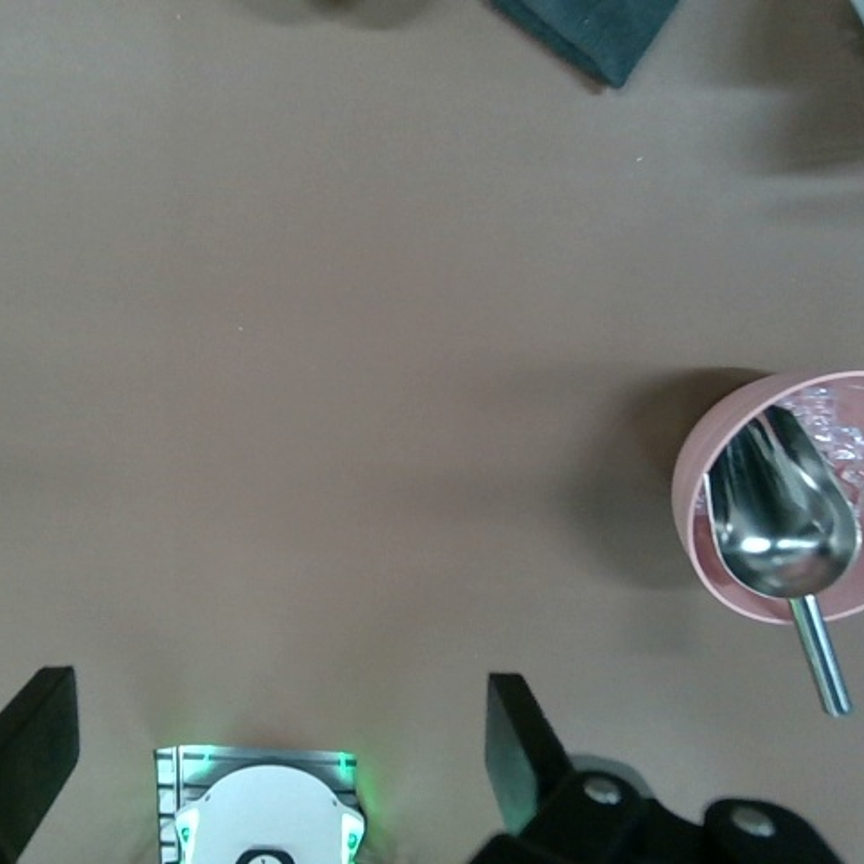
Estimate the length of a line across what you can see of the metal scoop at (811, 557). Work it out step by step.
Actual size ≈ 8.3 cm
Edges: (759, 594), (857, 526)
Size in the image = √((857 - 759)² + (594 - 526)²) = 119 px
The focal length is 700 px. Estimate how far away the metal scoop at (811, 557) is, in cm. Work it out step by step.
Depth = focal length · actual size / size in the image = 700 · 8.3 / 119 = 48.8 cm
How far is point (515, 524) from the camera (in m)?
0.587
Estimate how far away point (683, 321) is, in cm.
52.9
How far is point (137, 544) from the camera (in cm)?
59.0
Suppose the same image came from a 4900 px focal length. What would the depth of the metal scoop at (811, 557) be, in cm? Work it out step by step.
Depth = focal length · actual size / size in the image = 4900 · 8.3 / 119 = 341.8 cm
